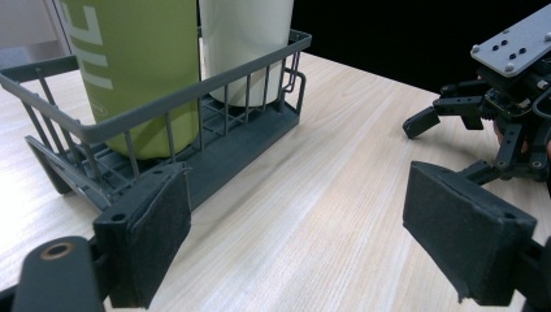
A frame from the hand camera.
1. Which is nearer to the camera, would you say: the tumbler at <243, 39> or the bottle at <139, 72>? Format: JSON
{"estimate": "bottle"}
2. Roughly how much farther back than pixel <176, 61> is pixel <356, 246>, in cm? Format: JSON
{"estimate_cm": 5.4}
3. Which one is closer to the lens, pixel <225, 243> or pixel <138, 86>, in this image? Format: JSON
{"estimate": "pixel <138, 86>"}
4. I want to know how far the basket at <195, 98> is from the camera. (Unit: cm) Format: JSON
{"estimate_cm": 17.6}
5. How big is the depth gap between pixel <215, 295> and pixel <72, 33>, in cm? Format: JSON
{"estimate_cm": 3.0}
6. How much distance separates the camera from pixel <147, 21>, in cm? Format: JSON
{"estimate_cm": 14.2}
